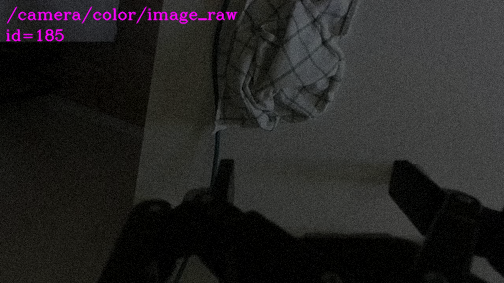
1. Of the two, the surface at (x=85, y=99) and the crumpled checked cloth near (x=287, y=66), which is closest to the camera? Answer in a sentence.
Pretty sure it's the crumpled checked cloth near (x=287, y=66).
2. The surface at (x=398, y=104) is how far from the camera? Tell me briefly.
About 18.3 inches.
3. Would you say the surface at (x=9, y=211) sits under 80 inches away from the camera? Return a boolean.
true
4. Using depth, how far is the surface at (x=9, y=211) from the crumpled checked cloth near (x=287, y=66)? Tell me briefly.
~41.8 inches
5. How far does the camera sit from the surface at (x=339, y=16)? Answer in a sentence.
It's roughly 17.3 inches from the lens.
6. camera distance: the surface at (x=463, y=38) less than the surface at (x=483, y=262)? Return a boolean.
true
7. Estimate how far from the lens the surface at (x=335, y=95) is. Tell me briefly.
Depth: 19.0 inches.
